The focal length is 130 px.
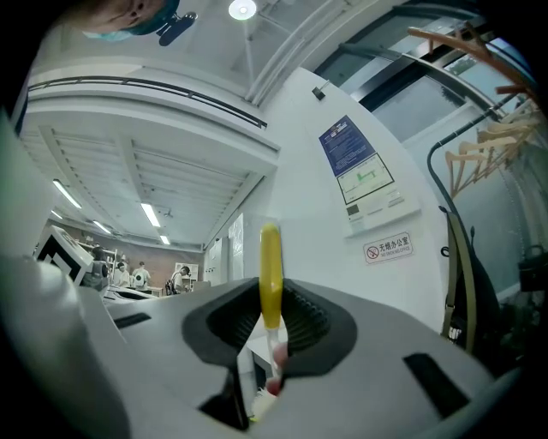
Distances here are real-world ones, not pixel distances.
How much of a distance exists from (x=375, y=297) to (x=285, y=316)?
72.0 centimetres

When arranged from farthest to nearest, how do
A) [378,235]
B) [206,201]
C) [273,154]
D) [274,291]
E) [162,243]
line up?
[162,243] > [206,201] > [273,154] > [378,235] > [274,291]

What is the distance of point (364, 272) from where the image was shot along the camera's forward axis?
58.1 centimetres

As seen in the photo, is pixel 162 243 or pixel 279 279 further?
pixel 162 243

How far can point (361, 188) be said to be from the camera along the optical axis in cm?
64.5

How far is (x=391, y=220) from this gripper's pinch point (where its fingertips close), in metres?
0.685

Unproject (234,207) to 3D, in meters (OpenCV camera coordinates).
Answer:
(-0.811, -0.196, 2.538)

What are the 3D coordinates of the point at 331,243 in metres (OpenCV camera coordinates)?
(0.371, 0.170, 0.788)

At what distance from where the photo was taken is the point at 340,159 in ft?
2.606

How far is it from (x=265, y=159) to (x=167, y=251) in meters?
6.044

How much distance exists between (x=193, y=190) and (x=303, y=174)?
6.899 ft

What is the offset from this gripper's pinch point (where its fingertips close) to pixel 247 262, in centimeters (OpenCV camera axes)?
(-19.9, 29.3, 82.5)

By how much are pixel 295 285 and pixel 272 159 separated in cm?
163.4

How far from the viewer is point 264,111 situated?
2748 mm

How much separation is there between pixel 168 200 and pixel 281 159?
2558mm

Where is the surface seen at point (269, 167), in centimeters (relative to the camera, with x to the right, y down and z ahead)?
(-6.4, -61.5, 155.7)

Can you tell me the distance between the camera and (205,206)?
273.9cm

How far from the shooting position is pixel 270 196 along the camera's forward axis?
61.13 inches

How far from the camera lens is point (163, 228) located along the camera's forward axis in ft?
11.980

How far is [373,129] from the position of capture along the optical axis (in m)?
0.602

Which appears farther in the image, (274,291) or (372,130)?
(372,130)

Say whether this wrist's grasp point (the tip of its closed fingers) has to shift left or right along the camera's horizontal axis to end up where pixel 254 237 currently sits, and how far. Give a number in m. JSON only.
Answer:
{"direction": "left", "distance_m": 0.156}

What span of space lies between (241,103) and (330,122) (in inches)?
111.76

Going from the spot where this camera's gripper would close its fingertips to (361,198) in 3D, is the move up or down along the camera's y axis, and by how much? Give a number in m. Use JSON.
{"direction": "up", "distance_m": 0.155}

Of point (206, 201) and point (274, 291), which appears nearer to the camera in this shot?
point (274, 291)

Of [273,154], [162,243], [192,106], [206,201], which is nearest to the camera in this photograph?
[192,106]

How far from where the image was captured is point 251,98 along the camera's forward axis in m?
2.554
